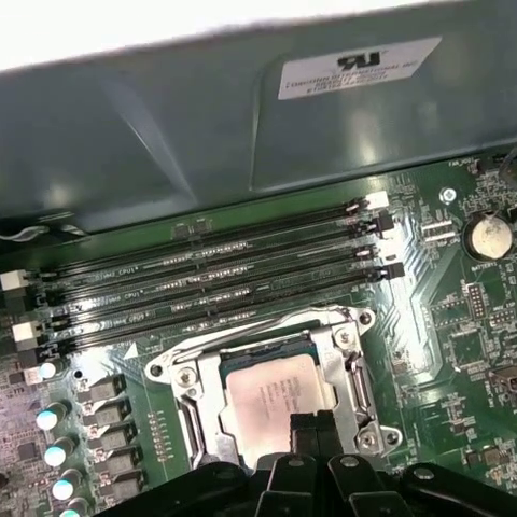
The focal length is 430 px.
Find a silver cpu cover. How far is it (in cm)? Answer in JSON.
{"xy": [237, 393], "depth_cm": 17.9}
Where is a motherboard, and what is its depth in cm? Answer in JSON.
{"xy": [126, 358], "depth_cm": 18.1}
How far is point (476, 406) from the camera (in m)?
0.199
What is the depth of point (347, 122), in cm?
11.5
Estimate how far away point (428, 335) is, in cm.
19.7
